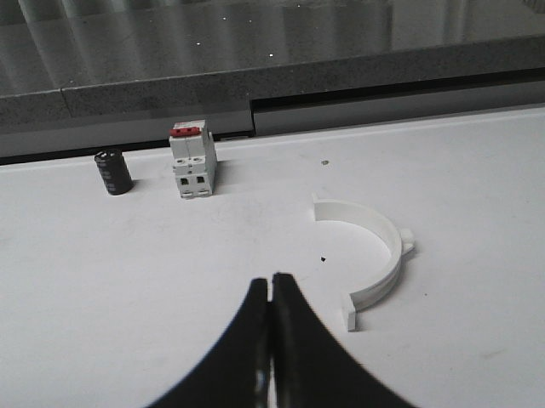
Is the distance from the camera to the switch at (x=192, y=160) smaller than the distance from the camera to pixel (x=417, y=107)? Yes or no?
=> yes
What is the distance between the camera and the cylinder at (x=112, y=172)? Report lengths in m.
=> 0.47
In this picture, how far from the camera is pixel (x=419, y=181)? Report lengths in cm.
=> 44
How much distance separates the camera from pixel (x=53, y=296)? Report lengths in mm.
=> 359
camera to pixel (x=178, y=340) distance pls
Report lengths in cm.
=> 31
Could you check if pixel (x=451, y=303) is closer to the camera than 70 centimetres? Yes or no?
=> yes
